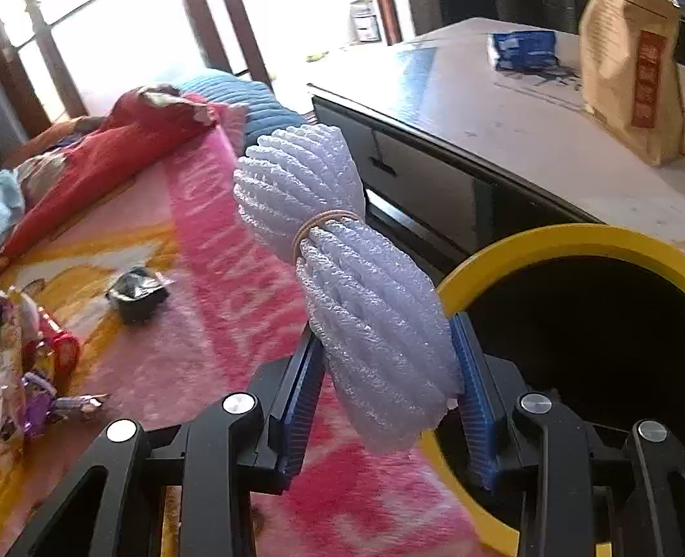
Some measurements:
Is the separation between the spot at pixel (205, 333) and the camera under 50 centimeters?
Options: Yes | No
Yes
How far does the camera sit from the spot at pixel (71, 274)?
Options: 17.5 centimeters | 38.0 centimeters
38.0 centimeters
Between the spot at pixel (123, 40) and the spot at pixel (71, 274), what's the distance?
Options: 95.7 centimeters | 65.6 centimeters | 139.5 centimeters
139.5 centimeters
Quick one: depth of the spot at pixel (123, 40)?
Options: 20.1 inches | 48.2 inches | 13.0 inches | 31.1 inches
48.2 inches
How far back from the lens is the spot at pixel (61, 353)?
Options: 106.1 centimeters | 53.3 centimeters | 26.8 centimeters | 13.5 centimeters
26.8 centimeters
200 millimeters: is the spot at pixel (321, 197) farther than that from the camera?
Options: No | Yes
No
